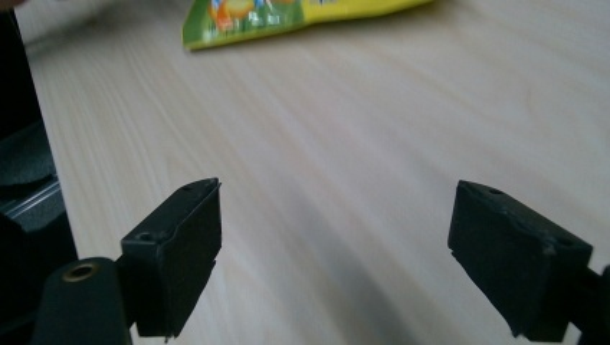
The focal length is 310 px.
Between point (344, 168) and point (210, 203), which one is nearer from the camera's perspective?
point (210, 203)

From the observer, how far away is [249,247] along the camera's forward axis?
159 mm

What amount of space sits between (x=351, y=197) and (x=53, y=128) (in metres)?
0.23

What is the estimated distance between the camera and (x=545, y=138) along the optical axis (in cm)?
15.4

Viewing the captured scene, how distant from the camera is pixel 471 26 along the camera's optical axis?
20.1 cm

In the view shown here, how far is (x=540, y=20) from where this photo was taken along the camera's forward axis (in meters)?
0.19

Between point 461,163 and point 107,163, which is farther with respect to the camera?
point 107,163

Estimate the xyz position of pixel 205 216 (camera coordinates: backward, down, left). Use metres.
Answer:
(-0.085, 0.012, 0.027)

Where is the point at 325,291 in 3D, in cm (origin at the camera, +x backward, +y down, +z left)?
(-14.1, 5.4, -1.0)

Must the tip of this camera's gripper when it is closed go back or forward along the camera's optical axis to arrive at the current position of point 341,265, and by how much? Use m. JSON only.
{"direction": "forward", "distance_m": 0.033}

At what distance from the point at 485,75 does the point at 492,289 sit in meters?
0.14

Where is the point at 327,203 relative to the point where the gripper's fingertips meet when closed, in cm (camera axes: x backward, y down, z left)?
(-4.9, 1.0, -0.3)

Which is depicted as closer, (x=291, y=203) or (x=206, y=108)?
(x=291, y=203)

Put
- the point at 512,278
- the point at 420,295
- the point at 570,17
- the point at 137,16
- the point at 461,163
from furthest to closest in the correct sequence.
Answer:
1. the point at 137,16
2. the point at 570,17
3. the point at 461,163
4. the point at 420,295
5. the point at 512,278

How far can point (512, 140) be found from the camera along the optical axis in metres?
0.16

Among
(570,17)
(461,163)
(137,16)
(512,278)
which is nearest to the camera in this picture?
(512,278)

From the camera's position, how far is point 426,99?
180mm

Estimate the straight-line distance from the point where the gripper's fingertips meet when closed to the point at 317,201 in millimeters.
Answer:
52

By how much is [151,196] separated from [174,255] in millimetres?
135

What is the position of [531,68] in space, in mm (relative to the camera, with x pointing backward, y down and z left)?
(-175, -59, -128)

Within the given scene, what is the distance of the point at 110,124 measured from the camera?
228 mm

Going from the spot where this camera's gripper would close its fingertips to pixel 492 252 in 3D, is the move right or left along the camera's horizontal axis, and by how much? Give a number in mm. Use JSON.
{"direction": "right", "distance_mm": 39}

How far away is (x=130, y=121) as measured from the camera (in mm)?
225

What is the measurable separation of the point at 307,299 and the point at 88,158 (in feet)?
0.59

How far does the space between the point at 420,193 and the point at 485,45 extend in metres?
0.11

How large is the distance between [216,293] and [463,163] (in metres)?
0.14

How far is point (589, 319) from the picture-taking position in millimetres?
60
